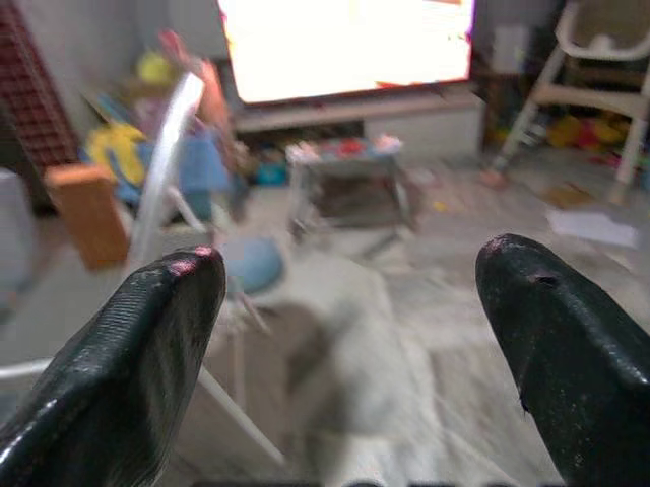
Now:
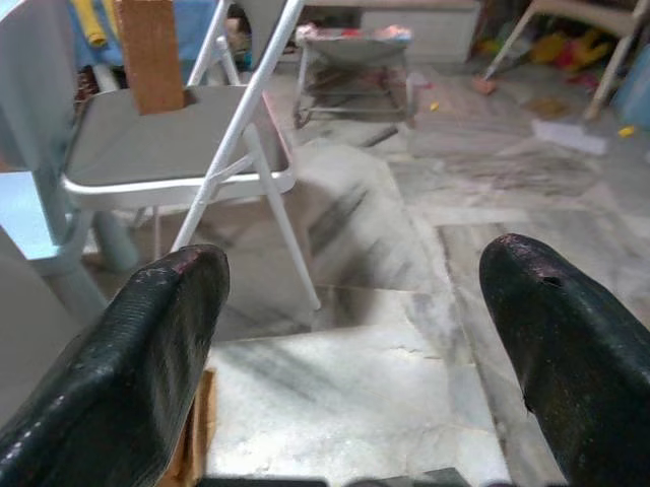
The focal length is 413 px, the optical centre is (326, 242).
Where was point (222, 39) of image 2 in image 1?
[175, 191]
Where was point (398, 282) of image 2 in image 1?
[377, 426]
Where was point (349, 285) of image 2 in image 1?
[321, 432]
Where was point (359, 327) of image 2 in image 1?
out of view
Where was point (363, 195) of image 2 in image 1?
[351, 316]
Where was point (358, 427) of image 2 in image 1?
out of view
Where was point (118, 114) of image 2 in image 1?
[69, 276]
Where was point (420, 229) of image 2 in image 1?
[411, 355]
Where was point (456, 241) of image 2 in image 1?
[451, 370]
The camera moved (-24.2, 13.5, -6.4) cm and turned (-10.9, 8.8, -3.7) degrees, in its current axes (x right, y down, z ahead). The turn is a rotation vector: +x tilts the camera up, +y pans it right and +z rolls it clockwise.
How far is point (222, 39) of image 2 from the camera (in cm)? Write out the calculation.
Same point in image 1: (175, 191)
Lens distortion: small
Corrected for the turn = (175, 191) rotated by (10.9, -8.8, 3.7) degrees = (95, 88)
Parallax in x = 95 - 222 = -127 px
Pixels from centre = 95 - 326 = -231 px
Depth = (focal length * move right - pixels from centre * move ahead) / parallax = (413 * (-24.2) - (-231) * (-6.4)) / (-127) = (-9994.6 - 1478.4) / (-127) = -11473 / (-127) = 90.3 cm
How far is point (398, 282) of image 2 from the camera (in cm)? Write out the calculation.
Same point in image 1: (377, 426)
Lens distortion: small
Corrected for the turn = (377, 426) rotated by (10.9, -8.8, 3.7) degrees = (303, 338)
Parallax in x = 303 - 398 = -95 px
Pixels from centre = 303 - 326 = -23 px
Depth = (focal length * move right - pixels from centre * move ahead) / parallax = (413 * (-24.2) - (-23) * (-6.4)) / (-95) = (-9994.6 - 147.2) / (-95) = -10141.8 / (-95) = 106.8 cm
